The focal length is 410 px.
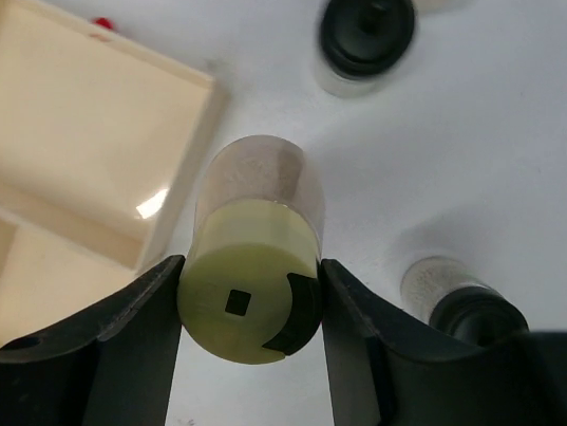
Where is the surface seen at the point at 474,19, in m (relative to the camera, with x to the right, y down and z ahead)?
(0.164, -0.165, 0.357)

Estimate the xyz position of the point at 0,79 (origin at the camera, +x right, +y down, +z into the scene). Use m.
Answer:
(-0.266, -0.125, 0.376)

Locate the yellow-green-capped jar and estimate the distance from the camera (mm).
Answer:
[252,263], 119 mm

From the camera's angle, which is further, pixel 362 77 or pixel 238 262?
pixel 362 77

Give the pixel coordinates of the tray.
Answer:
[73,136]

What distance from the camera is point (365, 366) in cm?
7.5

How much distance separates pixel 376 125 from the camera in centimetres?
37.3

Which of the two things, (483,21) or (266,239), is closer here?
(266,239)

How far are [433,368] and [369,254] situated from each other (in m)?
0.35

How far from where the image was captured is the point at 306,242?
13.0 cm

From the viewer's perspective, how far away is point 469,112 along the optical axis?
1.208ft

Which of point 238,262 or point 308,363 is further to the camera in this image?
point 308,363

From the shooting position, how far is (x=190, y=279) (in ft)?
0.40

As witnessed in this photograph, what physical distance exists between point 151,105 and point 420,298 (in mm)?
291

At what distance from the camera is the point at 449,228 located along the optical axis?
1.257 ft

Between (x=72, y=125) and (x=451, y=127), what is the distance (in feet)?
1.14

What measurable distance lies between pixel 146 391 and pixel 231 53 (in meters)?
0.33

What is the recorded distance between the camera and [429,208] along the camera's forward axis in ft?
1.25

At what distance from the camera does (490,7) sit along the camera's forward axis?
35.6cm
